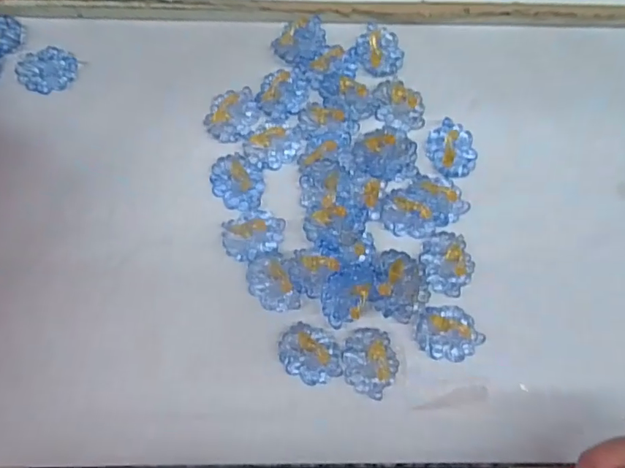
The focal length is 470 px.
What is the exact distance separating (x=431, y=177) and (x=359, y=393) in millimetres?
138

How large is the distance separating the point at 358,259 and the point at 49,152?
0.686 ft

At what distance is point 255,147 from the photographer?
0.294 m

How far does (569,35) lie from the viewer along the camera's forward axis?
31.5 cm

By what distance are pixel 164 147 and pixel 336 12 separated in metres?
0.144

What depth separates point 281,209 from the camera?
0.295 meters

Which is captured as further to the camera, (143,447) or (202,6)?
(202,6)

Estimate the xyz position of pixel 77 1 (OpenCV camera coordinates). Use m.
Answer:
(-0.156, -0.154, 0.297)

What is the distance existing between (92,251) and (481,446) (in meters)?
0.255

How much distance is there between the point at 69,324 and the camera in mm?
279

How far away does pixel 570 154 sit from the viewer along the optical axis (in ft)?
1.023

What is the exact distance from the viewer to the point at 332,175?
0.282 meters

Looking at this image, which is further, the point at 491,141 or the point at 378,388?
the point at 491,141

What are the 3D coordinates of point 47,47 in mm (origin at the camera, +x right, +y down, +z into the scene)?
(-175, -124, 298)

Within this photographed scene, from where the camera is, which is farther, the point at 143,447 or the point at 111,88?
the point at 111,88

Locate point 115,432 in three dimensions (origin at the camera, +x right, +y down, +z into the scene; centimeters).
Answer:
(-11.1, 11.1, 26.6)

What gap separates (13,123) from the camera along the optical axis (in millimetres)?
296

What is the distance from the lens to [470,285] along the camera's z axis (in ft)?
0.947

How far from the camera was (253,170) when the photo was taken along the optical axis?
0.967 feet

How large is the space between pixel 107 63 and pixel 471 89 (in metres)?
0.244
